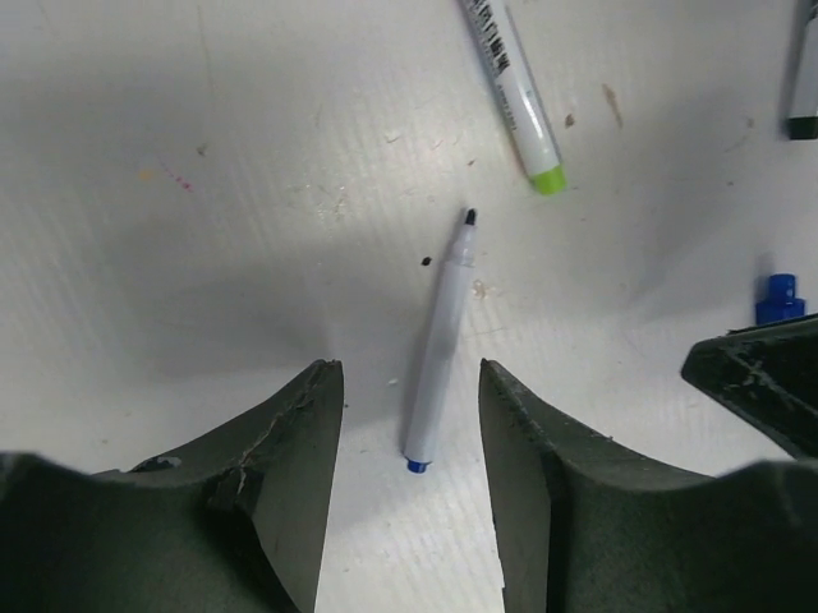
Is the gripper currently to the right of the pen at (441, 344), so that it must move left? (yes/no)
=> no
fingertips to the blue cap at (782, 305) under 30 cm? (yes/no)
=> yes
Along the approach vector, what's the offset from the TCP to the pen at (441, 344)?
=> about 0.016 m
